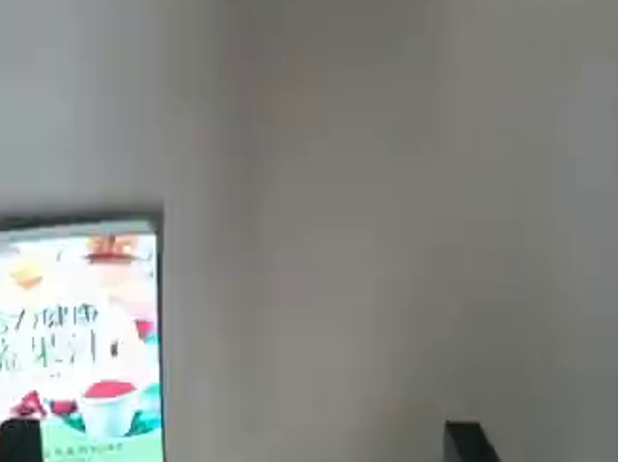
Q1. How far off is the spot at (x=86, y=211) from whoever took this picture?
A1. Roughly 543 mm.

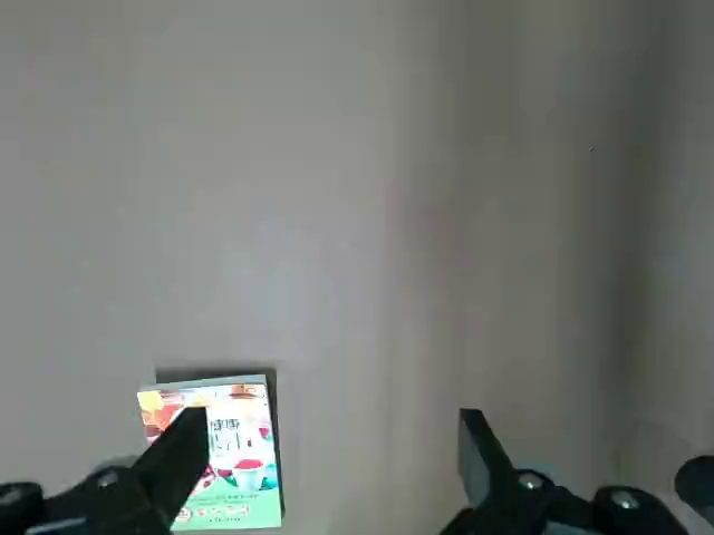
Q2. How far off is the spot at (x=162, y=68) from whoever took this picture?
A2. Roughly 546 mm.

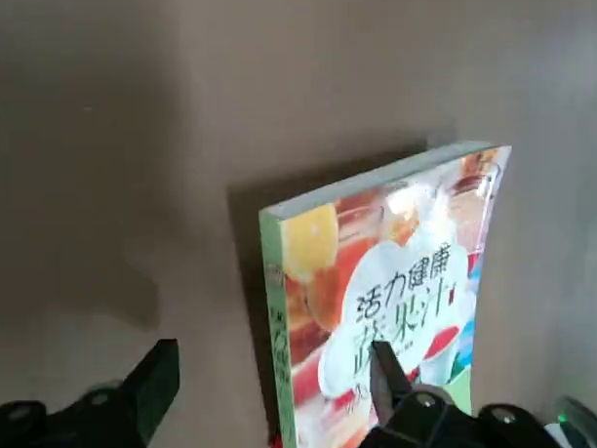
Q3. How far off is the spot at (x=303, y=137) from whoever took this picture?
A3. Roughly 190 mm.

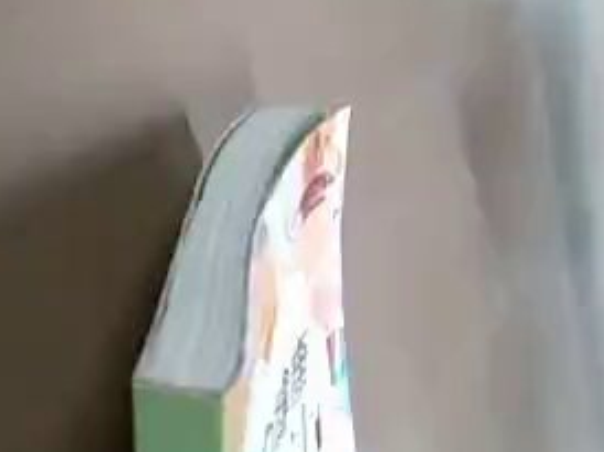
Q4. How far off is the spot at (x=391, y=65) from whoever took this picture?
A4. Roughly 406 mm.

